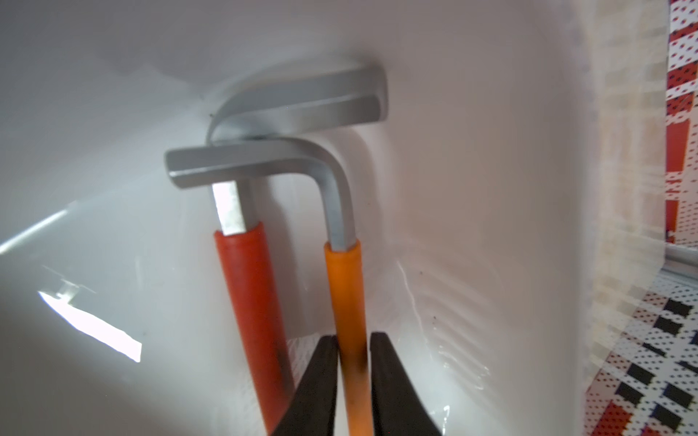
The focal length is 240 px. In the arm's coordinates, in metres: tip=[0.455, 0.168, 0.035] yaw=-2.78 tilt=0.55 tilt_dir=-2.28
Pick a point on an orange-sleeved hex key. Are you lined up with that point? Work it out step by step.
Orange-sleeved hex key: at (343, 286)
Where the gripper would land: (351, 353)
Gap right in the picture ≈ -0.009 m
Gap up in the picture ≈ 0.033 m
Picture right, in the arm's axes = (cos(yaw), sin(yaw)) = (cos(-2.78), sin(-2.78)) = (-0.935, -0.354)
Picture up, in the arm's axes = (-sin(yaw), cos(yaw)) = (0.354, -0.935)
Move = gap right × picture right + gap up × picture up = -0.009 × (-0.935, -0.354) + 0.033 × (0.354, -0.935) = (0.020, -0.028) m
New position = tip + move = (0.455, 0.168) + (0.020, -0.028) = (0.475, 0.140) m
Distance to move = √(0.020² + (-0.028)²) = 0.034 m
Lined up (within 0.02 m)? 0.034 ≥ 0.02, so no
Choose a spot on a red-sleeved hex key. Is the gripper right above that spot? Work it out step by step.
Red-sleeved hex key: at (249, 286)
Where the gripper would land: (351, 353)
Gap right in the picture ≈ -0.034 m
Gap up in the picture ≈ 0.034 m
Picture right, in the arm's axes = (cos(yaw), sin(yaw)) = (cos(-2.78), sin(-2.78)) = (-0.935, -0.354)
Picture up, in the arm's axes = (-sin(yaw), cos(yaw)) = (0.354, -0.935)
Move = gap right × picture right + gap up × picture up = -0.034 × (-0.935, -0.354) + 0.034 × (0.354, -0.935) = (0.044, -0.020) m
New position = tip + move = (0.455, 0.168) + (0.044, -0.020) = (0.499, 0.148) m
Distance to move = √(0.044² + (-0.020)²) = 0.048 m
Lined up (within 0.02 m)? 0.048 ≥ 0.02, so no
